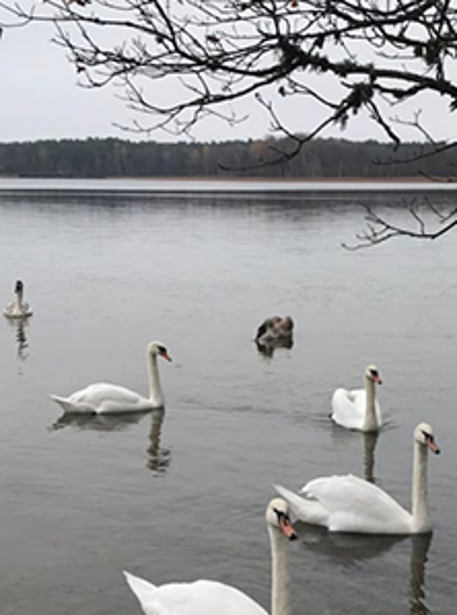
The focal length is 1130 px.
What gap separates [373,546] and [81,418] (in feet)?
19.9

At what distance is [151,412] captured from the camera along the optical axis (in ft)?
49.2

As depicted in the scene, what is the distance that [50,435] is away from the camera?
45.4 feet

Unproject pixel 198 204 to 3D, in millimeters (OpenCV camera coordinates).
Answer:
(-2027, -7184, 79960)

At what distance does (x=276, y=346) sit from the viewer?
63.9ft

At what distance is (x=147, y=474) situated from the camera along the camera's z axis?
12058 mm

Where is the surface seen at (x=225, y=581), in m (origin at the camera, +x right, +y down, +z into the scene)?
(-0.02, 2.17, 8.88)

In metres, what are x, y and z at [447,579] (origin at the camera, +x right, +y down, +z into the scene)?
(1.73, 2.15, 8.74)

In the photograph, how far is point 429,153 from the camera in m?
4.20

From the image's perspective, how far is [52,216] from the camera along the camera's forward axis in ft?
205

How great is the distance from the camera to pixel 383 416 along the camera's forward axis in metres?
14.2

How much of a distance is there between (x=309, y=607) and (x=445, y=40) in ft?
17.2

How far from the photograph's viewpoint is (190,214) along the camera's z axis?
2564 inches

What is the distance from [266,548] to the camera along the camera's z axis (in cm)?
963
